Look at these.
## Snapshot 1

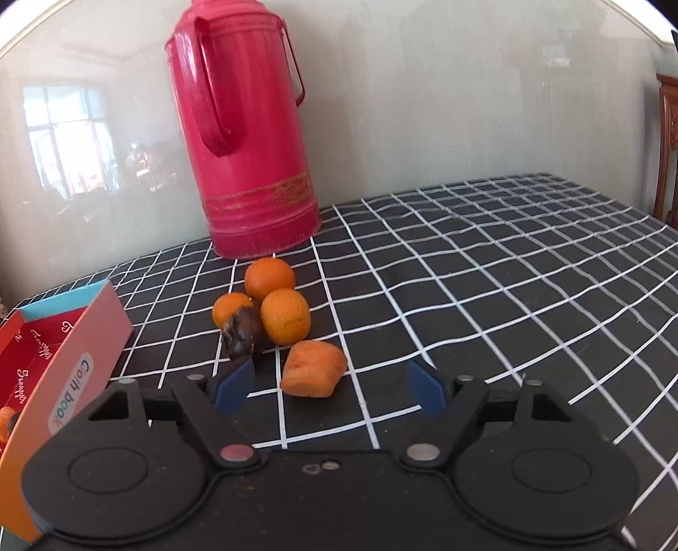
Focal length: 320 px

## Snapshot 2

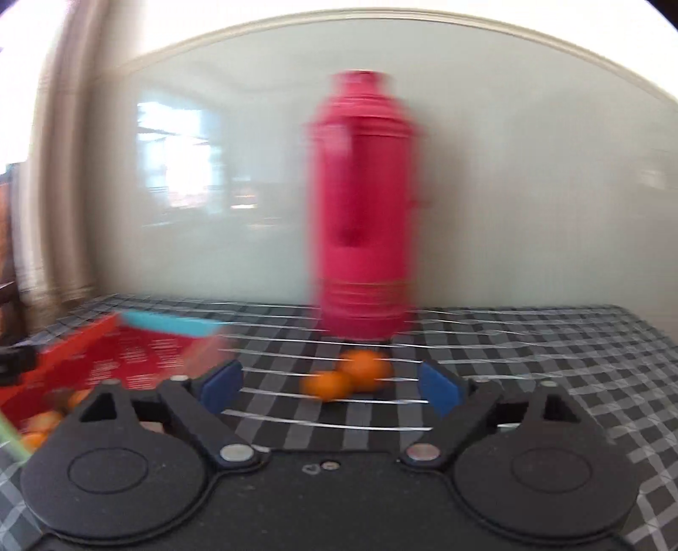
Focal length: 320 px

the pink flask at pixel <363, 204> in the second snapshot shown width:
0.14m
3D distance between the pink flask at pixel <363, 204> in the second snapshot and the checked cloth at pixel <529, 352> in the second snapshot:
0.29m
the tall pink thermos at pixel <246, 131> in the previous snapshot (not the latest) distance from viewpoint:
0.29m
